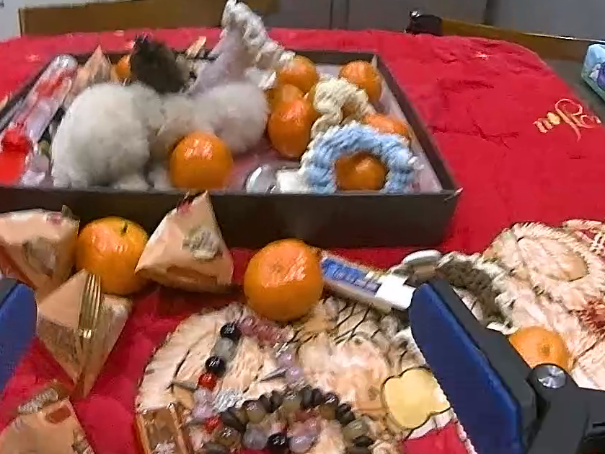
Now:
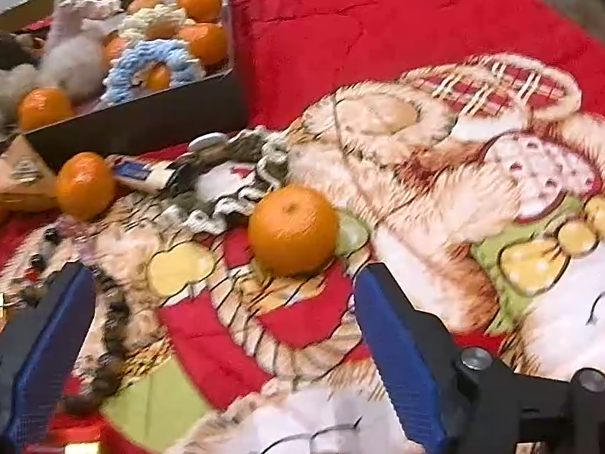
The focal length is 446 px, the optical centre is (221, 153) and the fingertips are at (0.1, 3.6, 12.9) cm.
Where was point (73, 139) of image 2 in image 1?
[238, 208]
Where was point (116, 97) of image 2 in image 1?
[319, 180]
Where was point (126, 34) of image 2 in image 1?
[323, 105]
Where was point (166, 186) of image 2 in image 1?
[407, 307]
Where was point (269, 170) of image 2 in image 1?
[510, 308]
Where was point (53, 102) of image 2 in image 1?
[218, 154]
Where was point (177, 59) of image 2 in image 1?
[403, 160]
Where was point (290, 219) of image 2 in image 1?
[547, 359]
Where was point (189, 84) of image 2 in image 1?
[417, 192]
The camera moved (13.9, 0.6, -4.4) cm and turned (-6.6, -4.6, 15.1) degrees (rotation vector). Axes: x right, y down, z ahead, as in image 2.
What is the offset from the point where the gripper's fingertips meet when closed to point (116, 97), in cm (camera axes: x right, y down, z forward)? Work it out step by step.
Same point in image 1: (319, 180)
Lens distortion: small
Without the rotation = (319, 180) rotated by (6.6, 4.6, -15.1) degrees = (354, 97)
Parallax in x = 354 - 116 = 238 px
Pixels from centre = 354 - 221 = 133 px
Depth = (focal length · move right - pixels from centre · move ahead) / parallax = (446 · 13.9 - 133 · (-4.4)) / 238 = (6199.4 - (-585.2)) / 238 = 6784.6 / 238 = 28.5 cm
Right of the camera ≈ -6.9 cm
Down from the camera ≈ -3.7 cm
Offset = (right, down, depth) - fingertips = (-6.9, -3.7, 28.5) - (0.1, 3.6, 12.9) = (-7.0, -7.3, 15.6) cm
Between the fingers? no
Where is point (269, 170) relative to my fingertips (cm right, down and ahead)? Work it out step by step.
Same point in image 1: (510, 308)
Lens distortion: too large to triangulate
Depth by eye ≈ 21.6 cm
Right of the camera = (x - centre x) · depth / focal length = (269 - 221) · 21.6 / 446 = 2.3 cm
Down from the camera = (y - centre y) · depth / focal length = (170 - 153) · 21.6 / 446 = 0.8 cm
Offset = (right, down, depth) - fingertips = (2.3, 0.8, 21.6) - (0.1, 3.6, 12.9) = (2.2, -2.8, 8.7) cm
Between the fingers? no
